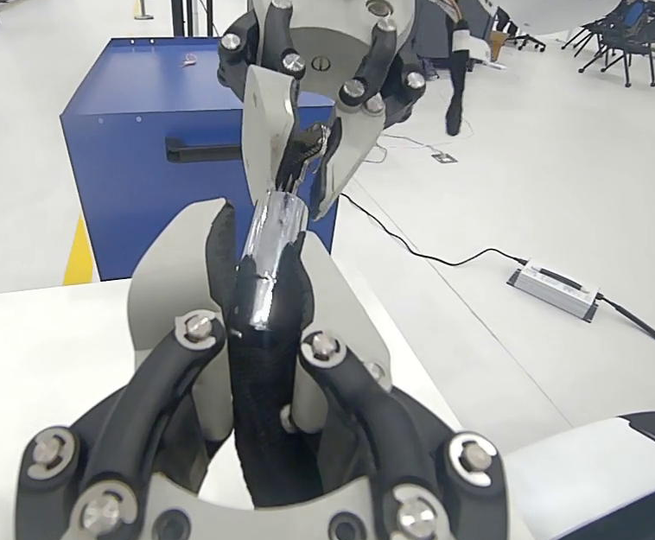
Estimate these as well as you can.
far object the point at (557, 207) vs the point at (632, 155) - The point at (632, 155)
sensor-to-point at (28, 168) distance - 6.4 feet
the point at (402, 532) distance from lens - 0.2 feet
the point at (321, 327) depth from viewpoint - 0.3 feet
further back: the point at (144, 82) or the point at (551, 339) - The point at (551, 339)
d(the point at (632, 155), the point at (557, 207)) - 3.8 feet
